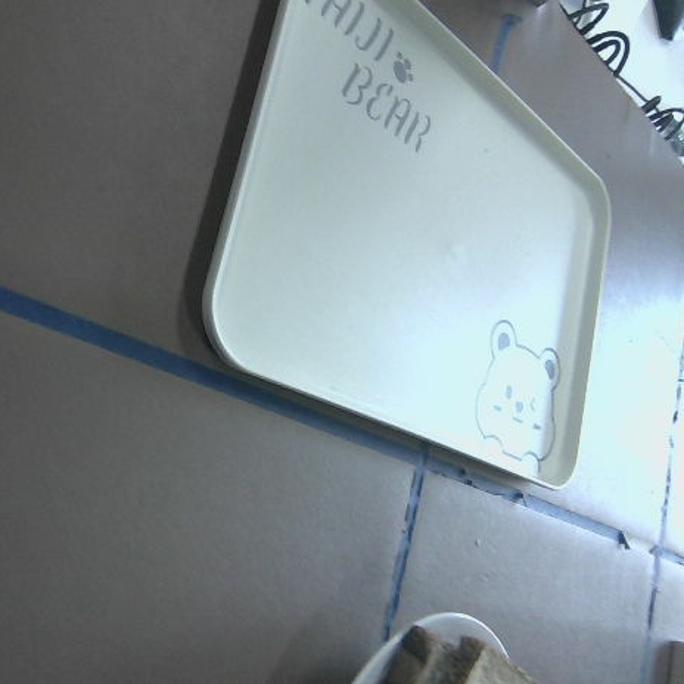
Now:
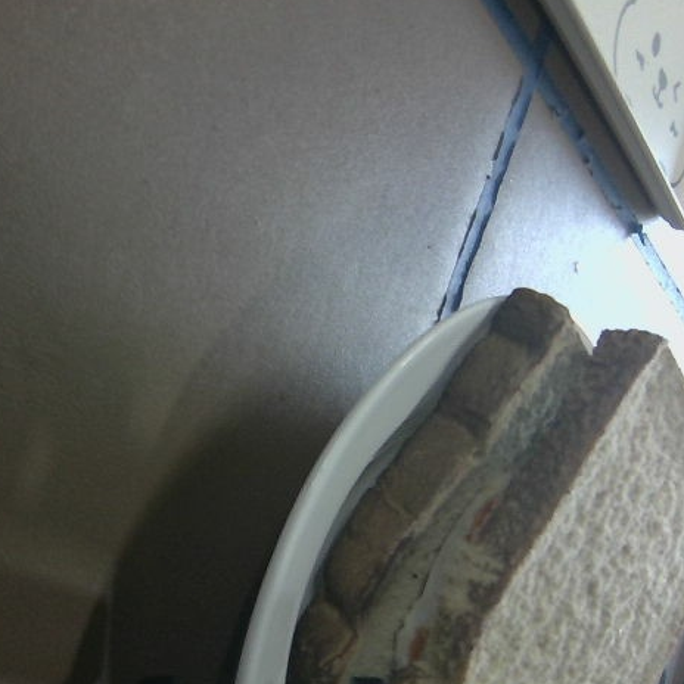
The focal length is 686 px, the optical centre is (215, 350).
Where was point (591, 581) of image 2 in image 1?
out of view
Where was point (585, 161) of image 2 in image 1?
[471, 485]
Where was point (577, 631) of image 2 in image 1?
out of view
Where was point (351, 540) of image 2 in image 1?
out of view
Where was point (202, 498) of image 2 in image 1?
out of view
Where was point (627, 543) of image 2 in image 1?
out of view
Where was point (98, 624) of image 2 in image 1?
out of view
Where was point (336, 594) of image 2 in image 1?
out of view
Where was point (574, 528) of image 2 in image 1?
out of view
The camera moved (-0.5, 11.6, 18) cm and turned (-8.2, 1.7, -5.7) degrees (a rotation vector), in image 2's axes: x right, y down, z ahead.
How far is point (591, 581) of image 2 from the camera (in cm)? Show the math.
In image 1: out of view, so can't triangulate
Depth by eye ≈ 18.2 cm
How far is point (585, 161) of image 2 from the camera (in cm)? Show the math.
In image 1: (471, 485)
Lens distortion: small
Without the rotation = (471, 485) rotated by (8.2, -1.7, 5.7) degrees = (434, 407)
Shift in y = 407 - 161 = 246 px
Pixels from centre = 407 - 350 = 57 px
Depth = (focal length * move down - pixels from centre * move ahead) / shift = (686 * 11.6 - 57 * 18) / 246 = (7957.6 - 1026) / 246 = 6931.6 / 246 = 28.2 cm
